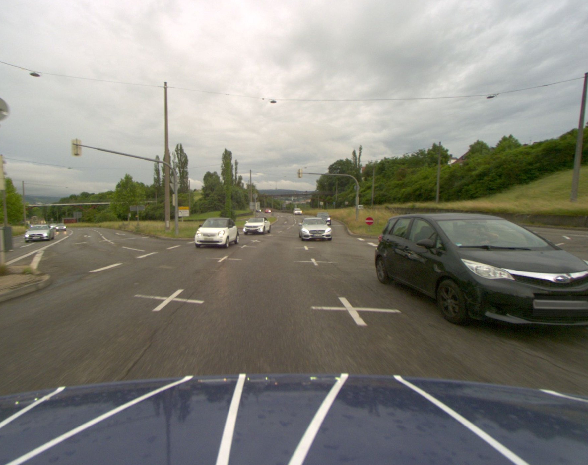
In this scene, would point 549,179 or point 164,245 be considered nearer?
point 164,245

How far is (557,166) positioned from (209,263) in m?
48.3

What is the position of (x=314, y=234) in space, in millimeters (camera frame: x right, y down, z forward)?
(1041, 90, 19388)

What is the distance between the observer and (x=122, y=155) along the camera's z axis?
1719 cm

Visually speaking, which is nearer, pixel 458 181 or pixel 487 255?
pixel 487 255

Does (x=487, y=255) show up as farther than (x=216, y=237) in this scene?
No

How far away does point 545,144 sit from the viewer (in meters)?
51.6

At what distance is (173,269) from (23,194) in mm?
75096

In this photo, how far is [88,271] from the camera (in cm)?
872

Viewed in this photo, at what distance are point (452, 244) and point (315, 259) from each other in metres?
5.71

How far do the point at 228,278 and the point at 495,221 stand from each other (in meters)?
34.1

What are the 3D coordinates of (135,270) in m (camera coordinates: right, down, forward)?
(-5.14, 1.23, 8.96)

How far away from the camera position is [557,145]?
140 ft

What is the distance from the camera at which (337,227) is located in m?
35.2

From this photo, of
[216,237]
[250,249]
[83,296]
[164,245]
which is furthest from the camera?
[164,245]

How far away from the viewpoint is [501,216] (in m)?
33.7

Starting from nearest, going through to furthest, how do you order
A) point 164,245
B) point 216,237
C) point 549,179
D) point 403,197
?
1. point 216,237
2. point 164,245
3. point 549,179
4. point 403,197

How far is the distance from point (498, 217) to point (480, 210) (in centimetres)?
427

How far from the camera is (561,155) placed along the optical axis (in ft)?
139

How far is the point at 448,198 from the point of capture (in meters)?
55.4

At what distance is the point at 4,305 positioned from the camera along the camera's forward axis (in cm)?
498

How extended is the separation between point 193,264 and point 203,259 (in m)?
1.20

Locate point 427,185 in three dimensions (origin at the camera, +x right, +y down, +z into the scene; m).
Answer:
(24.56, -9.19, 63.36)
